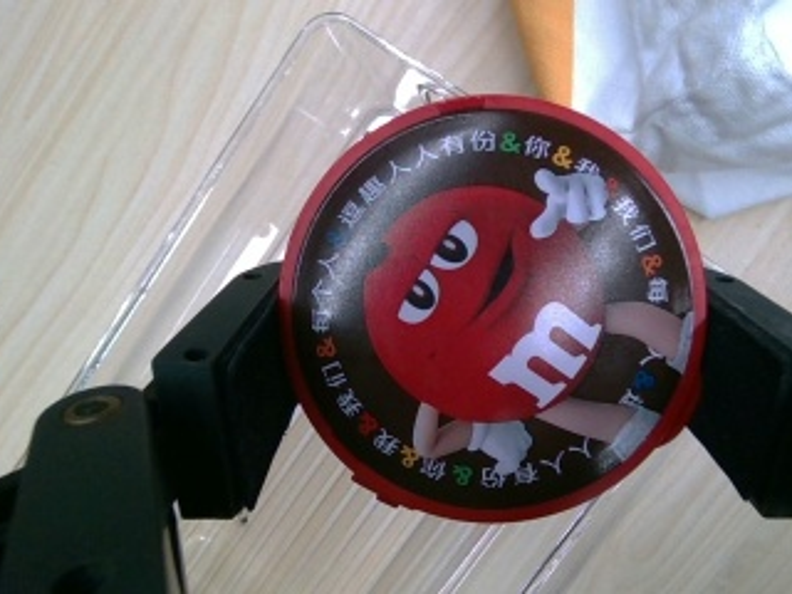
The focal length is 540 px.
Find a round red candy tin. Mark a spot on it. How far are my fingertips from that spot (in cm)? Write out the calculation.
Where the fingertips would meet: pixel (493, 332), depth: about 11.4 cm
Round red candy tin: pixel (493, 298), depth: about 7.2 cm
Forward = object depth - fingertip depth = 7.2 - 11.4 = -4.2 cm
Right of the fingertips: about -0.3 cm
Down from the fingertips: about -0.7 cm
Straight-line distance = sqrt(forward^2 + right^2 + down^2) = sqrt((-4.2)^2 + (-0.3)^2 + (-0.7)^2) = 4.3 cm
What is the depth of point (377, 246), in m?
0.074
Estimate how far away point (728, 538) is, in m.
0.223
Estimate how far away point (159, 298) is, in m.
0.255
